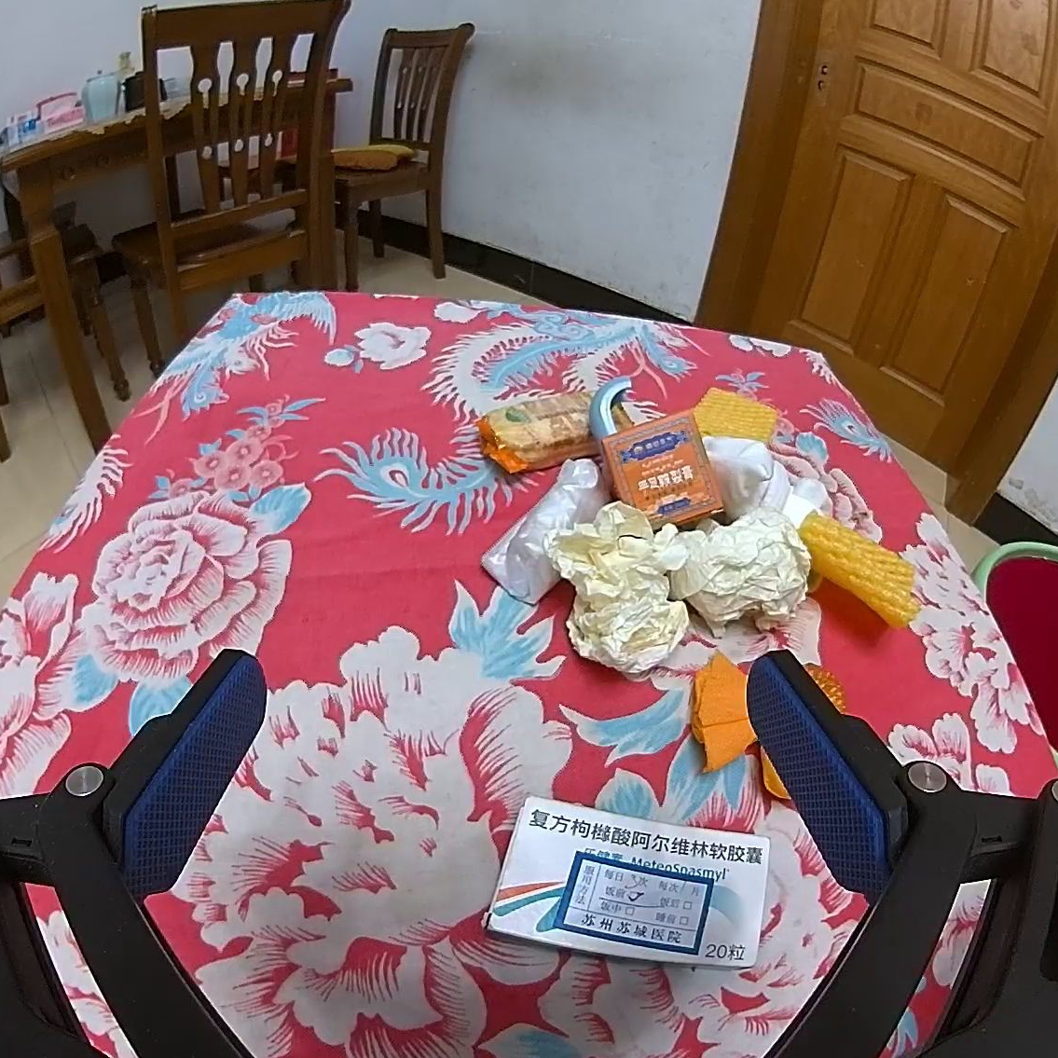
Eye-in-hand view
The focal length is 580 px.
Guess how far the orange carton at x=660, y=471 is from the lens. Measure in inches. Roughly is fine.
roughly 10in

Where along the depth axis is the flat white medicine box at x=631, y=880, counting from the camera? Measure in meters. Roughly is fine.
roughly 0.15m

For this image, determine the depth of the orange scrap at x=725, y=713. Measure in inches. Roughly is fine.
roughly 8in

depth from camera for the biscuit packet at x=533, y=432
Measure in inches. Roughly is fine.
roughly 13in

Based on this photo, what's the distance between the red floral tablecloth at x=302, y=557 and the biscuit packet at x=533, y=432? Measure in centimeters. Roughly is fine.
roughly 14cm

